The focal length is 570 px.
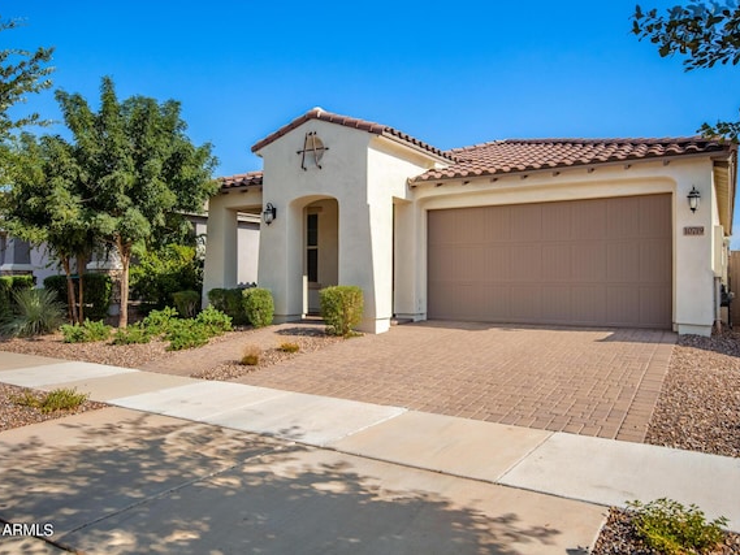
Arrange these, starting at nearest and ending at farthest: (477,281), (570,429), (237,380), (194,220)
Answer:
(570,429) < (237,380) < (477,281) < (194,220)

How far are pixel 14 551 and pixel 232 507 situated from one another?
1.36 metres

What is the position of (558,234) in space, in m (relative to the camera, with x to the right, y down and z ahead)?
(4.39, -1.00, 13.22)

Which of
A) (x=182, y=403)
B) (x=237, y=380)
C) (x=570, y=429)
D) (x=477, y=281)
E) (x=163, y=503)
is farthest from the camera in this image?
(x=477, y=281)

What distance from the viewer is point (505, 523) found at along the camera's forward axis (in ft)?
12.9

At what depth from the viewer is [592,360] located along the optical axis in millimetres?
9290

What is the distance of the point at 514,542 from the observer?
364cm

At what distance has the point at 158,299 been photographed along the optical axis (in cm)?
1793

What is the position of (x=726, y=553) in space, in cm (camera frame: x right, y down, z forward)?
(218, 169, 346)

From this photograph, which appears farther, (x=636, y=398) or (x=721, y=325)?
(x=721, y=325)

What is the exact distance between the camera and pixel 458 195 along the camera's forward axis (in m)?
14.3

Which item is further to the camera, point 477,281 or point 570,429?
point 477,281

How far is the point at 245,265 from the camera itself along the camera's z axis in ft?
71.0

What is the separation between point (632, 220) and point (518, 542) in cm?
1050

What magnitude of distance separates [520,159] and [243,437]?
11178mm

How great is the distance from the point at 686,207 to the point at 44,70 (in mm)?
11790

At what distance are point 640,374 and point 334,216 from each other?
10.5 meters

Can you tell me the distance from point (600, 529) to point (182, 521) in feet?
9.39

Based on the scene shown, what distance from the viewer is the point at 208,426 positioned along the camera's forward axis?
6.43 meters

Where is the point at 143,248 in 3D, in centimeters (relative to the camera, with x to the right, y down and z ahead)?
(-573, -73, 1452)

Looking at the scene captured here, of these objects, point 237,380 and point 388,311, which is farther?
point 388,311

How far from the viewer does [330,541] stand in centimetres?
371

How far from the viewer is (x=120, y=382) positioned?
890cm
